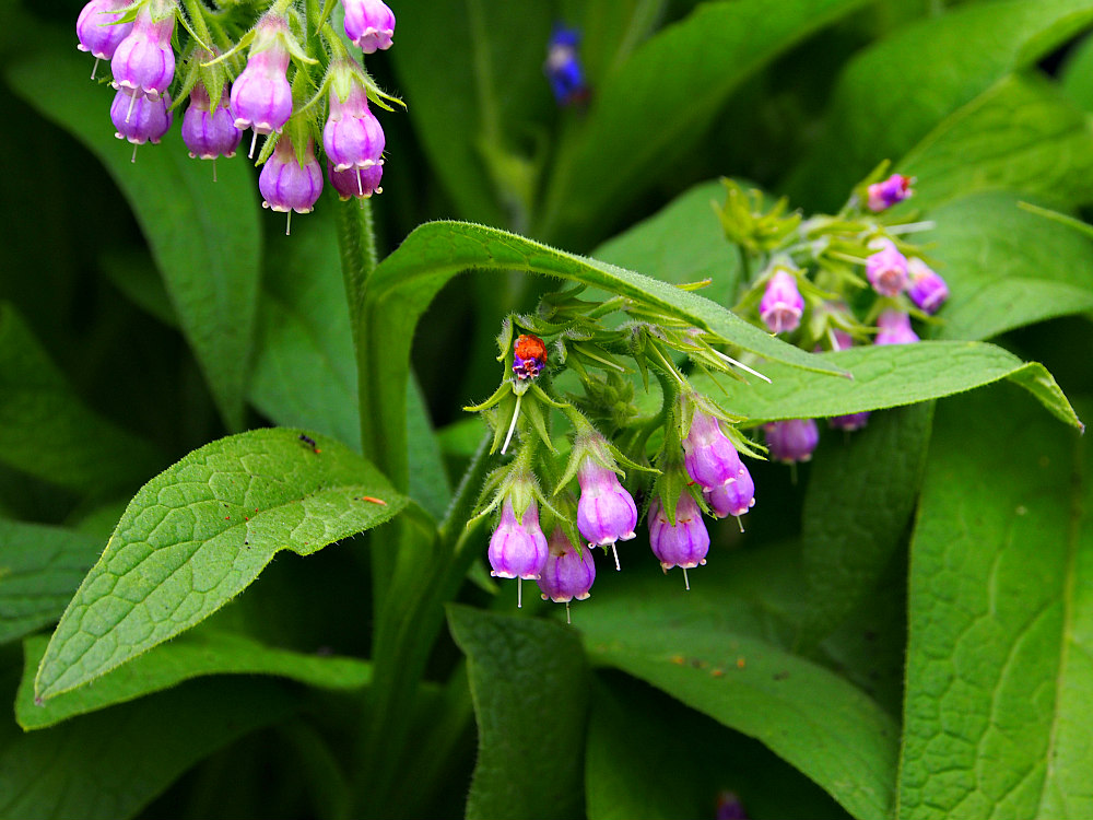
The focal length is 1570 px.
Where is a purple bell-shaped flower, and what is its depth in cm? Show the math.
Location: (679, 536)
Edge pixels: (680, 494), (689, 588)
Size in the image = √((689 - 680)² + (588 - 494)²) = 94 px
Physical size ≈ 1.4 cm
Distance = focal length × physical size / size in the image = 1570 × 1.4 / 94 = 23.4 cm
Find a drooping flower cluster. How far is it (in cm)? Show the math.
Location: (606, 447)
Edge pixels: (582, 598), (630, 305)
Size in the image = √((630 - 582)² + (598 - 305)²) = 297 px
Physical size ≈ 4.4 cm
Distance = focal length × physical size / size in the image = 1570 × 4.4 / 297 = 23.3 cm
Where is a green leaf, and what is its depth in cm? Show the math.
Location: (502, 255)
Edge pixels: (361, 327), (833, 366)
Size in the image = √((833 - 361)² + (366 - 327)²) = 474 px
Physical size ≈ 7.1 cm
Distance = focal length × physical size / size in the image = 1570 × 7.1 / 474 = 23.5 cm
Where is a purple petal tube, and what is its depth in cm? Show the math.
Location: (265, 81)
Edge pixels: (257, 132), (274, 14)
Size in the image = √((274 - 257)² + (132 - 14)²) = 119 px
Physical size ≈ 1.7 cm
Distance = focal length × physical size / size in the image = 1570 × 1.7 / 119 = 22.4 cm
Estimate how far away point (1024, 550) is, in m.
0.285
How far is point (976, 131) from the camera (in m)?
0.327
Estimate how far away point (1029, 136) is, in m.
0.330
